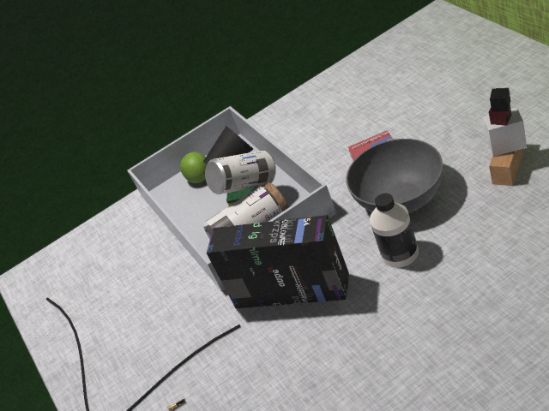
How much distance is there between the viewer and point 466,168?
61.07 inches

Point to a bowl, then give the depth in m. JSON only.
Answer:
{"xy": [396, 173], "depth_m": 1.580}

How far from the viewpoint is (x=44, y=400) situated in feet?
8.020

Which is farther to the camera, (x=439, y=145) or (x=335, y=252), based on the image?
(x=439, y=145)

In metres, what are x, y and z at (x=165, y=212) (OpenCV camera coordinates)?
(-0.210, 0.014, 1.604)

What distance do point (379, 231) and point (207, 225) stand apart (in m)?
0.335

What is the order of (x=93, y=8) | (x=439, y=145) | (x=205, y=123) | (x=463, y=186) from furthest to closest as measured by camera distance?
(x=93, y=8)
(x=205, y=123)
(x=439, y=145)
(x=463, y=186)

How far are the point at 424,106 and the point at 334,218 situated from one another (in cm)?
33.9

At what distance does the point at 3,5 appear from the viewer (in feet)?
15.245

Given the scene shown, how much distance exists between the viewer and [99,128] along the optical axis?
11.217 ft

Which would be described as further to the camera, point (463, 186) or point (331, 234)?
point (463, 186)

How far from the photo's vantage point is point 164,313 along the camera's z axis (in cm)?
151.8

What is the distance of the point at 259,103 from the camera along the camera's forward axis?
3.204 meters

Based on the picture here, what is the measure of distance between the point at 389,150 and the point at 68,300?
2.240 ft

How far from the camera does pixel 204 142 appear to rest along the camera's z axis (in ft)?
5.914

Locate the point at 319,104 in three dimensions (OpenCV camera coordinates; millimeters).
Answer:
(99, -221, 1833)

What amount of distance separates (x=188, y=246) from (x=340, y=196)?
0.303 m

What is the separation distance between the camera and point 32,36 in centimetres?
424.6

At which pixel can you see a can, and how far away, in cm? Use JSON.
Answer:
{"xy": [239, 172], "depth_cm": 152.9}
